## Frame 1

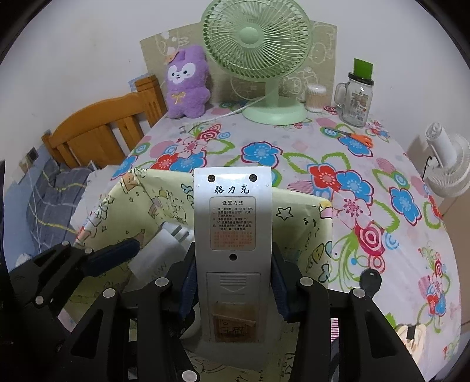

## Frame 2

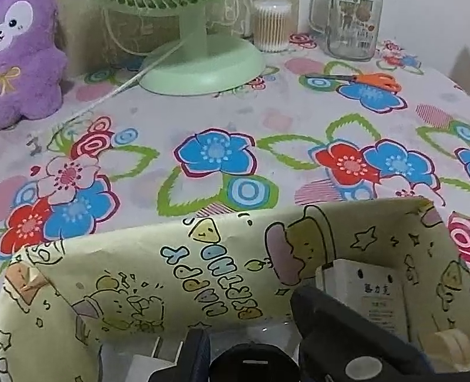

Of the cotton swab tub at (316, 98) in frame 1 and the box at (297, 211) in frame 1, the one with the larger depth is the cotton swab tub.
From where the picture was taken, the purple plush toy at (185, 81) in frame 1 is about 39.3 centimetres away.
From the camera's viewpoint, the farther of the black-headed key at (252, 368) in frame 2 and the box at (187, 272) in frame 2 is the box.
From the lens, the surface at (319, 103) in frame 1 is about 40.9 centimetres away.
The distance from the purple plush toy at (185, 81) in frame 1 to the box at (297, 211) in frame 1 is 45.3 centimetres.
